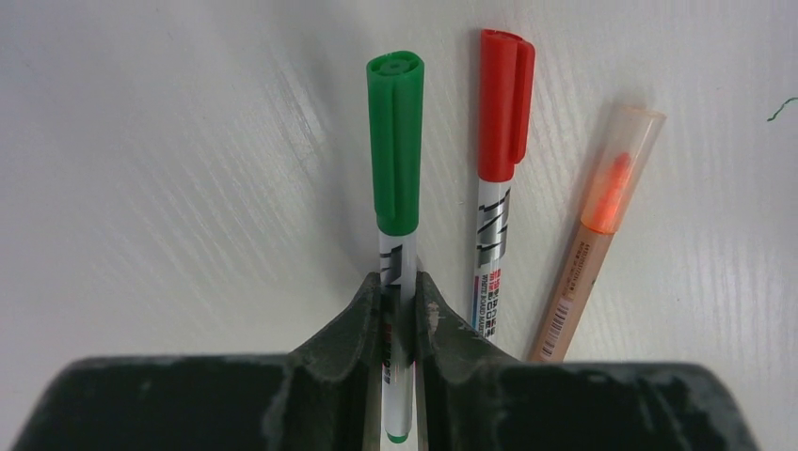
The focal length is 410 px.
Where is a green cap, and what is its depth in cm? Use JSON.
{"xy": [394, 70], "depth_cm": 8.3}
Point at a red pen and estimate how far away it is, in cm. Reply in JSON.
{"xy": [505, 52], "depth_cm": 10.5}
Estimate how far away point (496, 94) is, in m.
0.11
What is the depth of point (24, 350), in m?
0.16
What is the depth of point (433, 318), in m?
0.10
